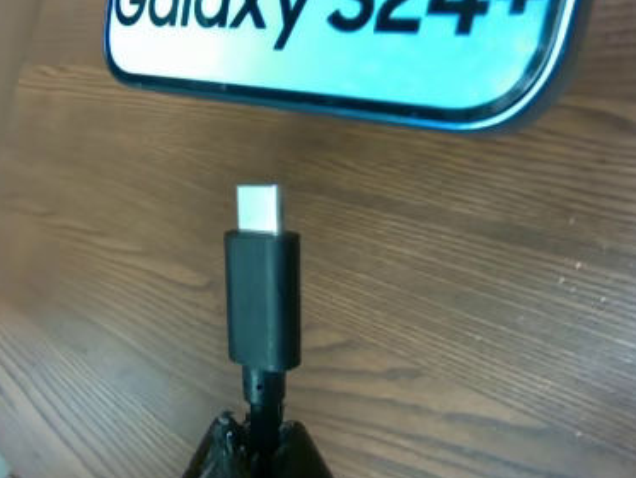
**Which of pixel (118, 120) and pixel (468, 262) is at the greater distance from the camera?
a) pixel (118, 120)
b) pixel (468, 262)**
a)

**So which is further, pixel (266, 255) or pixel (369, 192)?
a) pixel (266, 255)
b) pixel (369, 192)**
b)

**What's the z-distance of pixel (260, 200) from the camera?
a) 84 millimeters
b) 42 millimeters**
a)

**Along the viewing direction, how far away is pixel (479, 145)?
a) 324 millimeters
b) 529 millimeters**
a)

